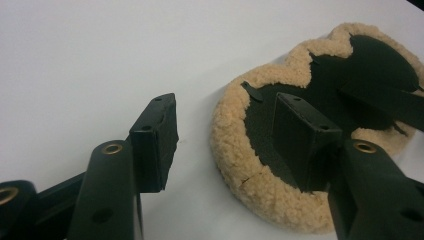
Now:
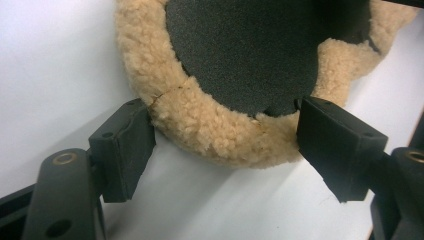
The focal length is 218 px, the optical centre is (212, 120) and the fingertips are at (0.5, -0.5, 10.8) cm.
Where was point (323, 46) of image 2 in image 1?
[355, 134]
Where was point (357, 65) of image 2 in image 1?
[387, 147]
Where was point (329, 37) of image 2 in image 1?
[359, 127]
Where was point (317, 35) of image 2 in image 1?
[349, 126]
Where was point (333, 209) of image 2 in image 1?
out of view
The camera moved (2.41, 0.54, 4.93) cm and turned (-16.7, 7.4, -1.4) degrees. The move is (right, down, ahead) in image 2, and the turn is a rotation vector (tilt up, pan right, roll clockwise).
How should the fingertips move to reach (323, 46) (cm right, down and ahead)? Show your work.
Same point in image 1: (355, 134)
Lens distortion: small
With the camera's turn undone = (355, 134) rotated by (16.7, -7.4, 1.4) degrees = (320, 74)
Disparity in y = 74 - 46 = 28 px
Pixels from centre = 74 - 120 = -46 px
Depth = (focal length * move down - pixels from centre * move ahead) / disparity = (218 * 0.54 - (-46) * 4.93) / 28 = (117.72 - (-226.78)) / 28 = 344.5 / 28 = 12.3 cm
Right of the camera = (x - centre x) * depth / focal length = (323 - 212) * 12.3 / 218 = 6.3 cm
Down from the camera = (y - centre y) * depth / focal length = (46 - 120) * 12.3 / 218 = -4.2 cm
Offset = (right, down, depth) - fingertips = (6.3, -4.2, 12.3) - (0.5, -0.5, 10.8) = (5.8, -3.7, 1.5) cm
If I closed now, would that point be between the fingertips? no
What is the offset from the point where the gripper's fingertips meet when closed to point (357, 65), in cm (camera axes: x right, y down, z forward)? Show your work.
Same point in image 1: (387, 147)
Lens distortion: small
With the camera's turn undone = (387, 147) rotated by (16.7, -7.4, 1.4) degrees = (345, 87)
Disparity in y = 87 - 65 = 22 px
Pixels from centre = 87 - 120 = -33 px
Depth = (focal length * move down - pixels from centre * move ahead) / disparity = (218 * 0.54 - (-33) * 4.93) / 22 = (117.72 - (-162.69)) / 22 = 280.41 / 22 = 12.7 cm
Right of the camera = (x - centre x) * depth / focal length = (357 - 212) * 12.7 / 218 = 8.4 cm
Down from the camera = (y - centre y) * depth / focal length = (65 - 120) * 12.7 / 218 = -3.2 cm
Offset = (right, down, depth) - fingertips = (8.4, -3.2, 12.7) - (0.5, -0.5, 10.8) = (7.9, -2.7, 1.9) cm
If I closed now, would that point be between the fingertips? no
